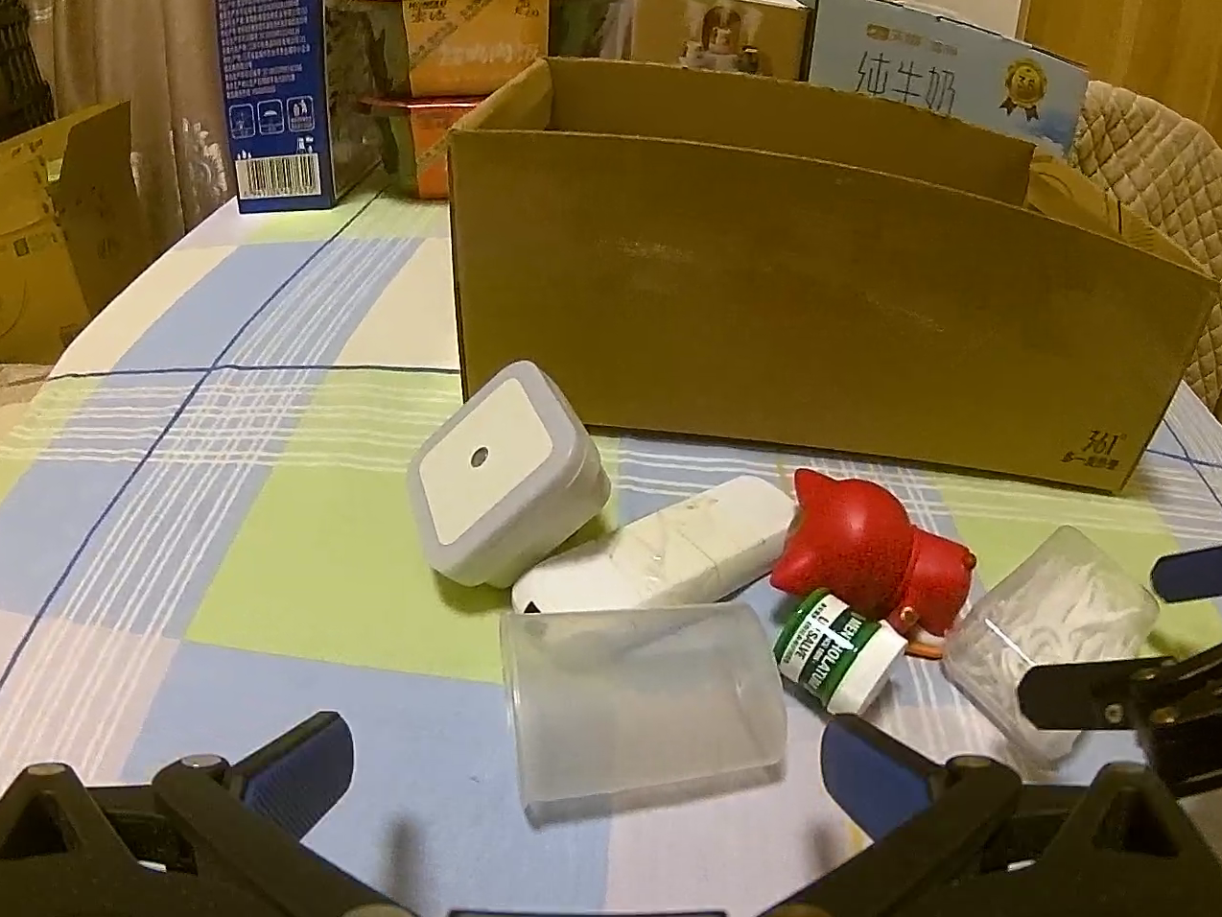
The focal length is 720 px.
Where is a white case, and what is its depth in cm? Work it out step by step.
Pixel: (506, 480)
Opposite edges: (423, 547), (577, 418)
Size in the image = sqrt((577 - 423)**2 + (547 - 418)**2) = 201 px
Physical size ~ 6.5 cm
Distance from the camera = focal length * physical size / size in the image = 720 * 6.5 / 201 = 23.3 cm
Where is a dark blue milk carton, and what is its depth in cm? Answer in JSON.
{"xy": [293, 56], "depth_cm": 40.2}
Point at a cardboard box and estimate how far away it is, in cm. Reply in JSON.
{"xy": [714, 254], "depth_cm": 23.9}
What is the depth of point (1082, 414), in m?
0.27
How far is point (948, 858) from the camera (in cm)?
7.0
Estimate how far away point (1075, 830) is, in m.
0.07
